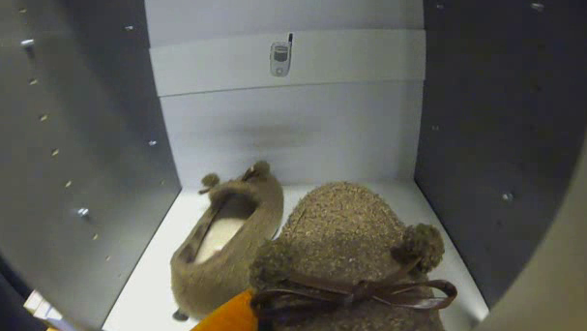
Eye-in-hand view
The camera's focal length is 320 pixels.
Input: How far into the scene is pixel (x=506, y=311), counting from the camera? Answer in a sentence.
Output: Its depth is about 179 mm.
Input: Which one is more distant from the lens: pixel (x=339, y=8) or pixel (x=539, y=132)? Answer in a sentence.
Output: My answer is pixel (x=339, y=8).
Input: Pick the farther one: the horizontal white rail at (x=333, y=60) or pixel (x=37, y=225). Tell me briefly.
Output: The horizontal white rail at (x=333, y=60), by depth.
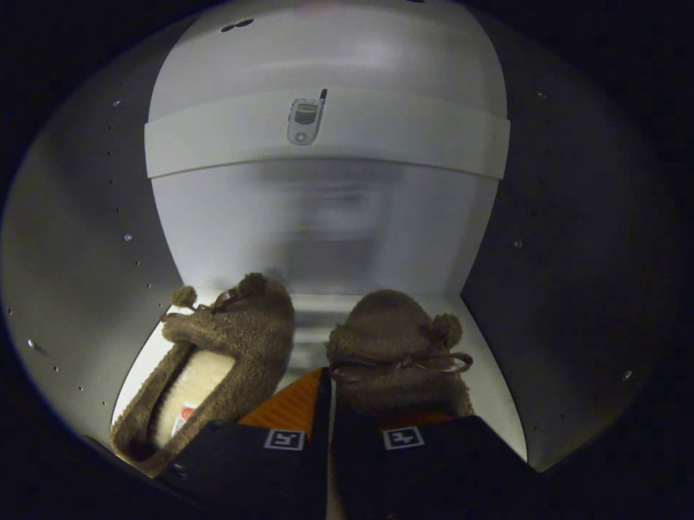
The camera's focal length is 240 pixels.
Input: How far into the scene is the pale cabinet floor at (x=491, y=390), counting from the camera? Answer in a sentence.
Output: Its depth is about 146 mm.
Input: Which one is more distant from the lens: pixel (x=387, y=253) or the grey mobile phone at (x=305, y=119)? Answer in a sentence.
Output: My answer is pixel (x=387, y=253).
Input: Pick the farther one: the glossy white back panel at (x=325, y=224) or pixel (x=267, y=159). Tell me briefly.
Output: The glossy white back panel at (x=325, y=224), by depth.
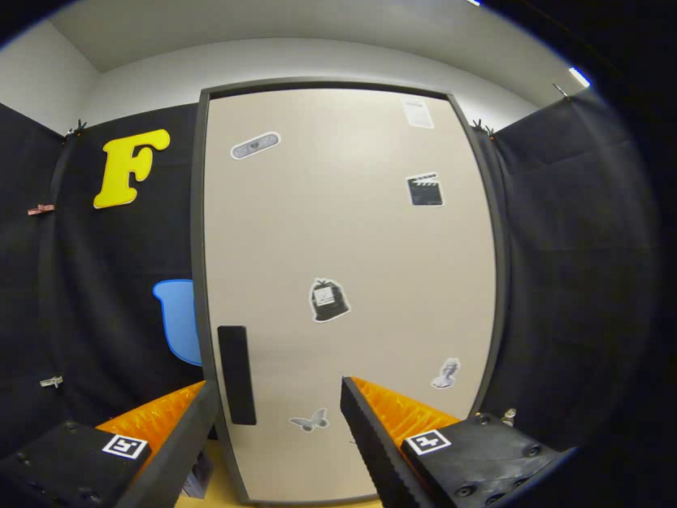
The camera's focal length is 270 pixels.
Input: How far into the scene is pixel (x=442, y=181), counting from the camera? Answer in a sentence.
Output: Its depth is about 322 mm.
Input: Which one is more distant from the lens: pixel (x=242, y=403) or pixel (x=392, y=110)? Answer in a sentence.
Output: My answer is pixel (x=392, y=110).
Input: Pick the farther one: the shoe cabinet door at (x=349, y=292) or pixel (x=59, y=291). Tell me briefly.
Output: Pixel (x=59, y=291), by depth.
